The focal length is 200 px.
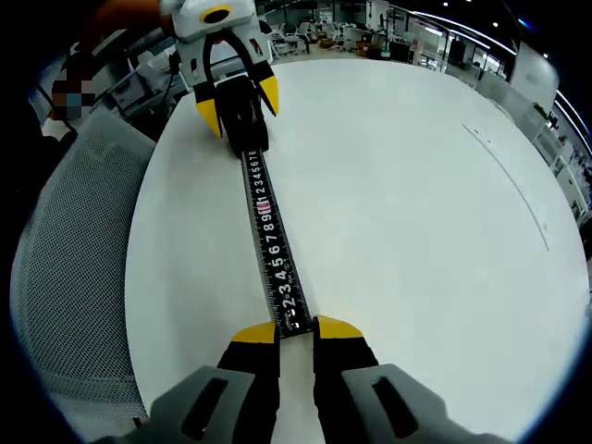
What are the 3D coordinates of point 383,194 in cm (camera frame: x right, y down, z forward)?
(7.9, -3.2, 17.2)

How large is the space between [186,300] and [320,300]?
11.1 cm

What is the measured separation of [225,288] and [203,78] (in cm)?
21.3

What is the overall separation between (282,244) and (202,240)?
79 millimetres

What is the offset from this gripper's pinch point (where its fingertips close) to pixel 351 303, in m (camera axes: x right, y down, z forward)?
(0.033, -0.008, 0.004)

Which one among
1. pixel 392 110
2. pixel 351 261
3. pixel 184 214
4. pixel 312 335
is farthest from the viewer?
pixel 392 110

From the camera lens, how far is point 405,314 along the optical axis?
4.74 inches

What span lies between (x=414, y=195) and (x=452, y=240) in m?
0.059

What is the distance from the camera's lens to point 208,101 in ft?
0.526

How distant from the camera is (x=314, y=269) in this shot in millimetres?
144

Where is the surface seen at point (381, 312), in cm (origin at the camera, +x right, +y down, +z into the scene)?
(5.9, 6.0, 12.4)

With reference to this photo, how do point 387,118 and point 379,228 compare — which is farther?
point 387,118

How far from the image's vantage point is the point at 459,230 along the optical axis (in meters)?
0.147

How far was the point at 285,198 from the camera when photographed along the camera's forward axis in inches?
6.98

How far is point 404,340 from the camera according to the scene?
0.365 feet

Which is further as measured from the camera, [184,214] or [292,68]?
[292,68]

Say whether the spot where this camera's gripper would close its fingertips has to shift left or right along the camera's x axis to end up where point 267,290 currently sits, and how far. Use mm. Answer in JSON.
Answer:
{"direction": "left", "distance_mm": 26}

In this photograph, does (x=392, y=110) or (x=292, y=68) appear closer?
(x=392, y=110)

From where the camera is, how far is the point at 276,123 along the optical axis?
243mm

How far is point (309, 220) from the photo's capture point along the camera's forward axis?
16.4 centimetres

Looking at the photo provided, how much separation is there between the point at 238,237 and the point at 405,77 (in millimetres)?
594

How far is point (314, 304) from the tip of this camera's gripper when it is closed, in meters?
0.012

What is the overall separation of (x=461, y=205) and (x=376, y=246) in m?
0.123

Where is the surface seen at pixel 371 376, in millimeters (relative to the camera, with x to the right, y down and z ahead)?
(25, 51, 50)

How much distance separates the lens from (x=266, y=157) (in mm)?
208

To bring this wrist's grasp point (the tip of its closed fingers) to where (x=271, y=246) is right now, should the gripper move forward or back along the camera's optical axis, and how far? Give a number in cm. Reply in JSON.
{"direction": "forward", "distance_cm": 2.0}

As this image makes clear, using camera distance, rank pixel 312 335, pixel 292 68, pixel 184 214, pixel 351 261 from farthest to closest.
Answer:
pixel 292 68, pixel 184 214, pixel 351 261, pixel 312 335
